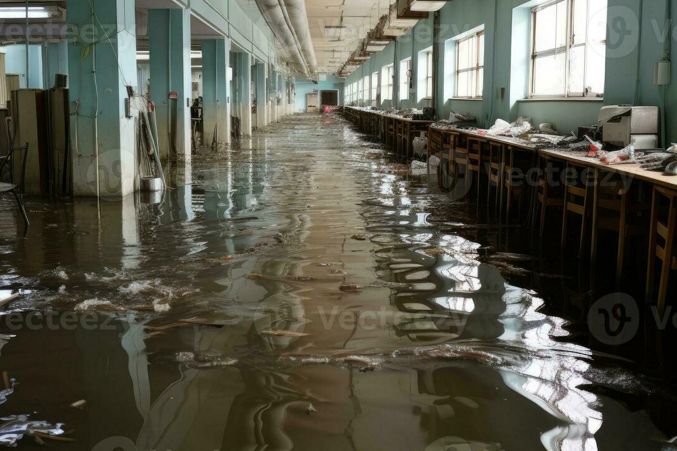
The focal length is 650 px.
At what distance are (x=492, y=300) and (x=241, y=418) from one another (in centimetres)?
181

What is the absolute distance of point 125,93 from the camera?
712cm

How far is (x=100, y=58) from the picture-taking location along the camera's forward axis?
6.86 meters

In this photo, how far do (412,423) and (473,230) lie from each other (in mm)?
3523

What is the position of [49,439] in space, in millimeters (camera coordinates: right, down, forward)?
(-941, 696, 2117)

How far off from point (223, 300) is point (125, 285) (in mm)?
684

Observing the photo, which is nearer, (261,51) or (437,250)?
(437,250)

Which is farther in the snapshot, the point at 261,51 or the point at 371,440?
the point at 261,51

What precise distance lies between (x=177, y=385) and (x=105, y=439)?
1.36 ft

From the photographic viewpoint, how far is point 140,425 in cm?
221

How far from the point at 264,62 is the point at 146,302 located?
2156 cm

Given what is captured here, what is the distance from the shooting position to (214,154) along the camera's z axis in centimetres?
1295

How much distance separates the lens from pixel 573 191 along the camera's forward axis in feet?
16.3

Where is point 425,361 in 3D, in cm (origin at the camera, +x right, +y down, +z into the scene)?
(37, 57, 275)

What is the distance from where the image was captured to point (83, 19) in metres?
6.81

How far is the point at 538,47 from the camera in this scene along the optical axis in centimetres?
860

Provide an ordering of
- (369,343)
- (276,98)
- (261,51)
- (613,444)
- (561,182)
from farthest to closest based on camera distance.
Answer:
(276,98), (261,51), (561,182), (369,343), (613,444)

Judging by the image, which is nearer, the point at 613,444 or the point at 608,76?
the point at 613,444

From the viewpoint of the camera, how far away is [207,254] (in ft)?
15.0

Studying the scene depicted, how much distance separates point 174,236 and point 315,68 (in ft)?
101

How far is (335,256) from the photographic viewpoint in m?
4.53

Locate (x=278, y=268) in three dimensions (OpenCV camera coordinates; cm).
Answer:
(-39, 28, 421)

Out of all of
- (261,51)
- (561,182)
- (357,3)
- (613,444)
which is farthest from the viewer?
(261,51)
